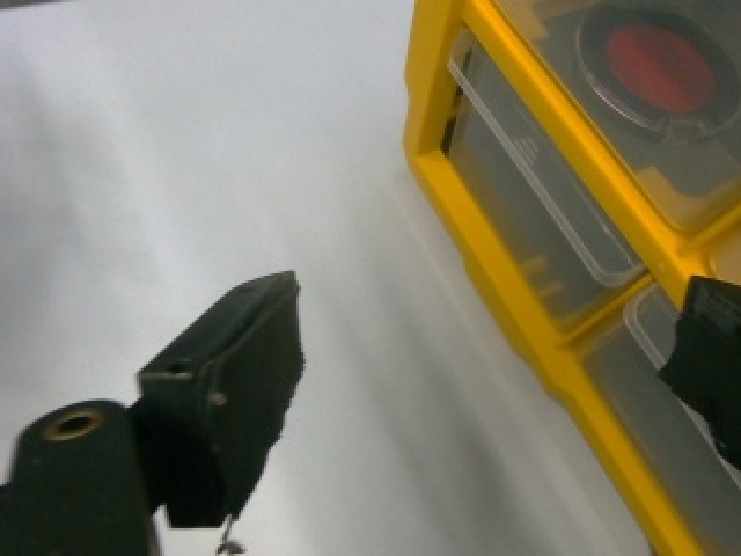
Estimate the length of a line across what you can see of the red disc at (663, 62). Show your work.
True size ≈ 2.0 cm
Edges: (633, 93), (687, 39)
Apparent size = √((687 - 633)² + (93 - 39)²) = 76 px
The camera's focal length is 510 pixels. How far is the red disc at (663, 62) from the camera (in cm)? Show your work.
Distance = focal length × true size / apparent size = 510 × 2.0 / 76 = 13.4 cm
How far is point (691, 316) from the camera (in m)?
0.088
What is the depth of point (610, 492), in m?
0.234
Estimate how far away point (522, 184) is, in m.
0.206
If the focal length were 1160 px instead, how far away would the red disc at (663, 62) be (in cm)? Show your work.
Distance = focal length × true size / apparent size = 1160 × 2.0 / 76 = 30.5 cm
